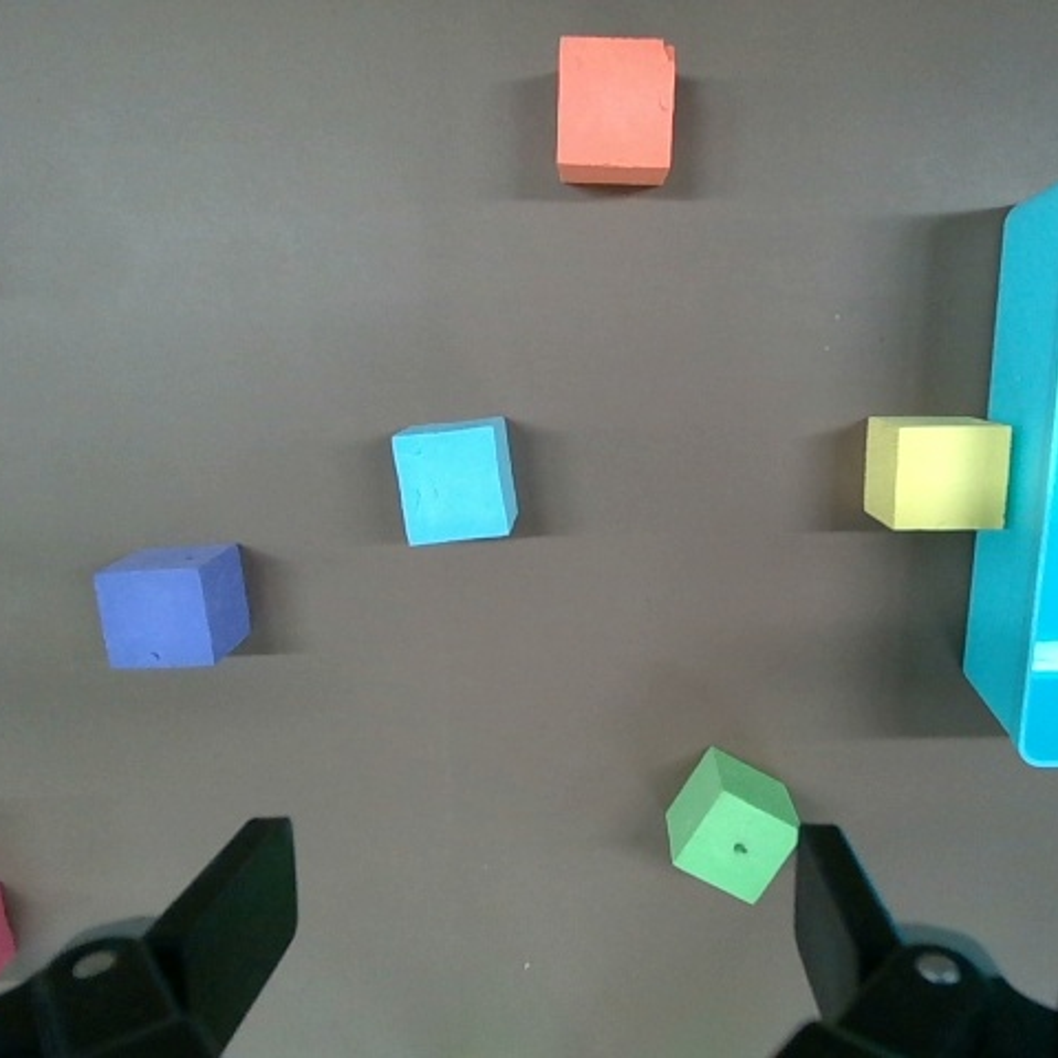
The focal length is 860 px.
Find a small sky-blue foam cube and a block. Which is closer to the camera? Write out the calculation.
Small sky-blue foam cube: pixel (455, 463), depth: about 47.5 cm
Block: pixel (732, 825), depth: about 52.3 cm
Comparison: 47.5 < 52.3
Answer: small sky-blue foam cube
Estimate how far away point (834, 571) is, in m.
0.550
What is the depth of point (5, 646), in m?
0.556
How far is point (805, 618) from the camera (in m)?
0.556
